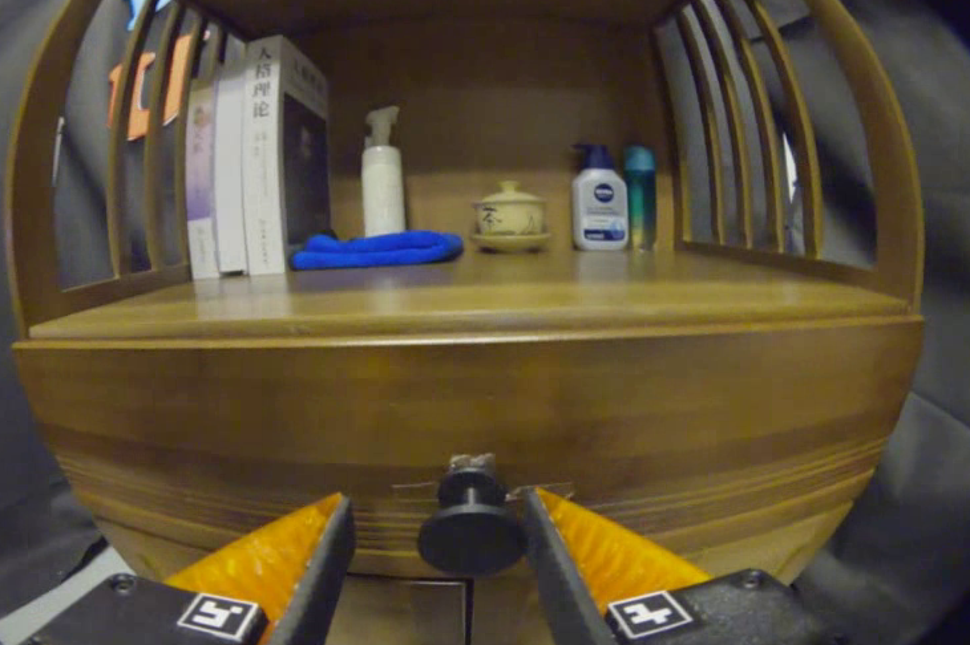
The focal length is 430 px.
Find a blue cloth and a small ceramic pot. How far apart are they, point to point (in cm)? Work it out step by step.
Blue cloth: at (411, 247), depth ≈ 35.2 cm
Small ceramic pot: at (512, 210), depth ≈ 39.7 cm
Gap across the image ≈ 10.8 cm
Depth gap = 39.7 − 35.2 = 4.5 cm
Straight-line distance = √(gap across the image² + depth gap²) = √(10.8² + 4.5²) = 11.7 cm
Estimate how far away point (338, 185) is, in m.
0.474
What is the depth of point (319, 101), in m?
0.409
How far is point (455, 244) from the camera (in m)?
0.378
